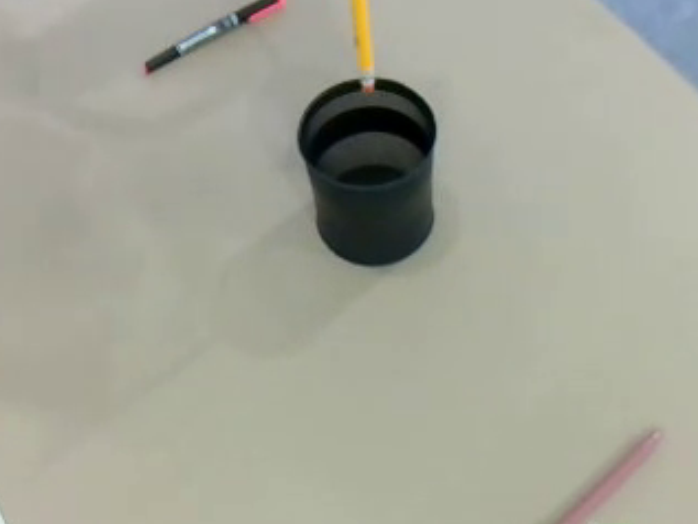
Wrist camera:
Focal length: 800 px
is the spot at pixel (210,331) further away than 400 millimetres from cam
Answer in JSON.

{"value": true}

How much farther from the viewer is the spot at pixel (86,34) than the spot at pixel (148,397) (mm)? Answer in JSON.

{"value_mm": 161}

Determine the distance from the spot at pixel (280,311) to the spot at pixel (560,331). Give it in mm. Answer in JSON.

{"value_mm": 185}

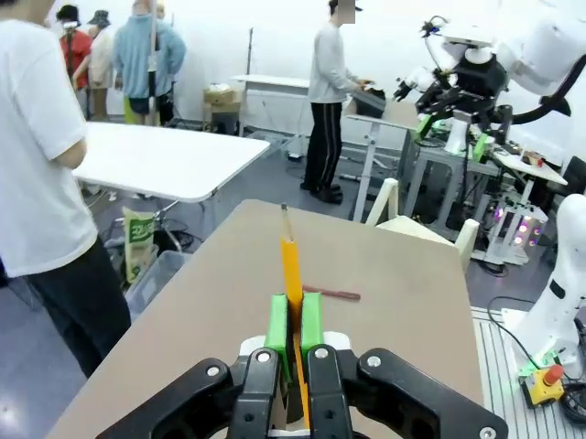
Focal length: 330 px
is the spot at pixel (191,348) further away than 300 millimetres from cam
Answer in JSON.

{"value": true}

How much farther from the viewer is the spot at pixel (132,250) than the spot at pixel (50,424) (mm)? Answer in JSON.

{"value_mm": 813}

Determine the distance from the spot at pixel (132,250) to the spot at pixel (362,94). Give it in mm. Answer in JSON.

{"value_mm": 1867}

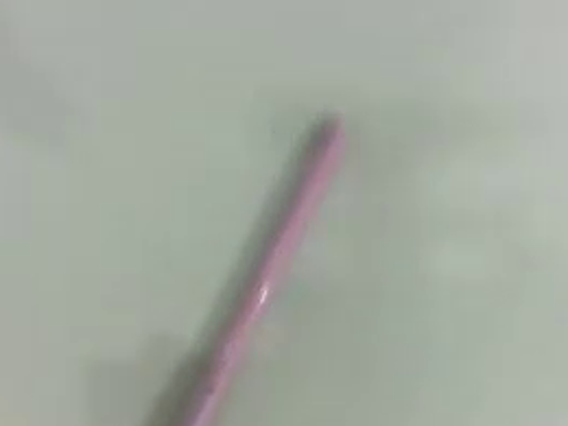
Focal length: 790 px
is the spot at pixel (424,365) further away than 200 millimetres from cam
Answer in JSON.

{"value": true}

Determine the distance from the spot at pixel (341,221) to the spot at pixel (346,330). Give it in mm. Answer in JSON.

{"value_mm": 37}

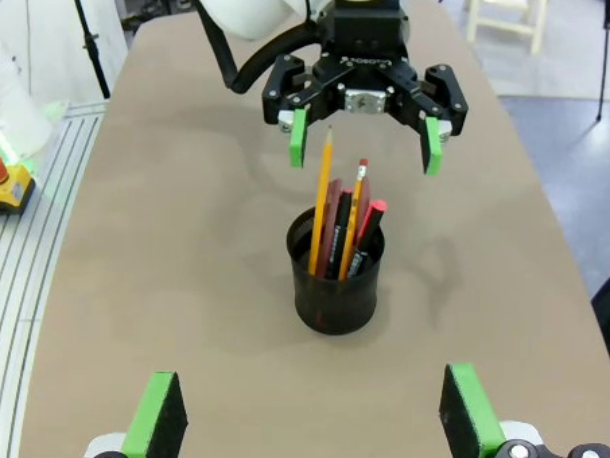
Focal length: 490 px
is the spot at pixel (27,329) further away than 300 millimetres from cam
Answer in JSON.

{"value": true}

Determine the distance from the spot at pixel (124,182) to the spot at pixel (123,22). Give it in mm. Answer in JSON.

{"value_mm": 2630}

